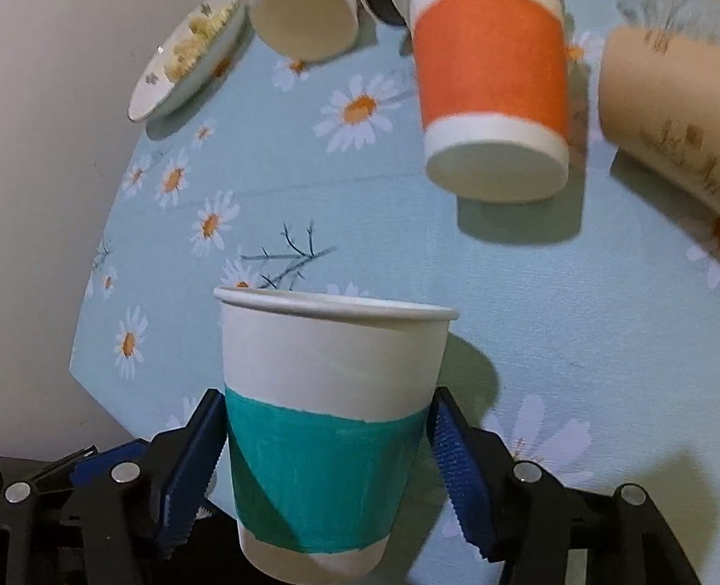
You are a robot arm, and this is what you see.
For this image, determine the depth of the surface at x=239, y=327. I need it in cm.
9.2 centimetres or so.
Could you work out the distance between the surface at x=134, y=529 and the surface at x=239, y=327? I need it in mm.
Close to 54 millimetres.
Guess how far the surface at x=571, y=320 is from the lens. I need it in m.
About 0.129 metres from the camera.
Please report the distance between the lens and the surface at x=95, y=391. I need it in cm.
About 31.3 centimetres.
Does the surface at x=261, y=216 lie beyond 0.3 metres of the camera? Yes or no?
No.
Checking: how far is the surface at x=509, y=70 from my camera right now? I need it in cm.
About 10.6 centimetres from the camera.
